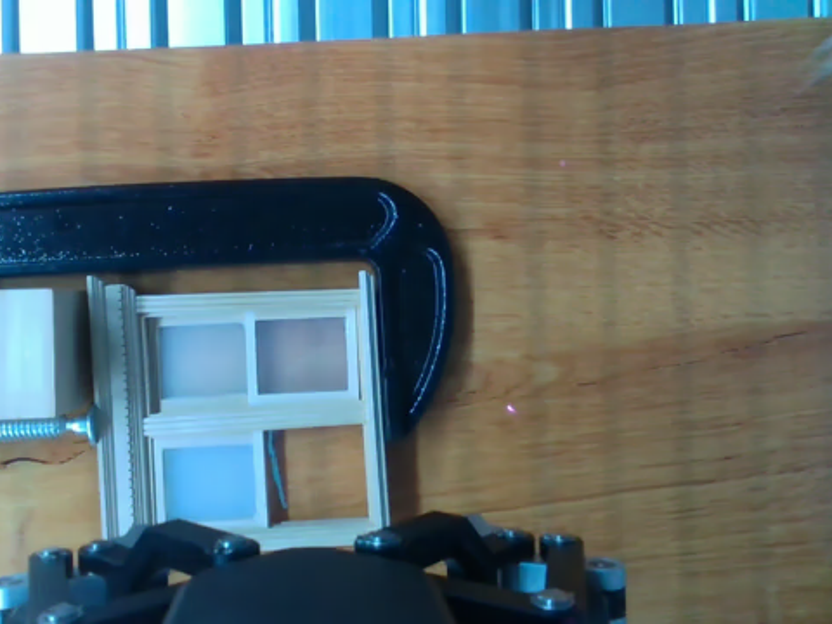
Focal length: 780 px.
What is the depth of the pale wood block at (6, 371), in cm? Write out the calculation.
Physical size ≈ 6.0 cm
Endpoints: (4, 289), (8, 418)
Apparent size = √((8 - 4)² + (418 - 289)²) = 129 px
Depth = focal length · physical size / apparent size = 780 · 6.0 / 129 = 36.3 cm
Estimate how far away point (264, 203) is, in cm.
41.5
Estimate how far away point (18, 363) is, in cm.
36.8
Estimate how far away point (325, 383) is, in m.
0.423
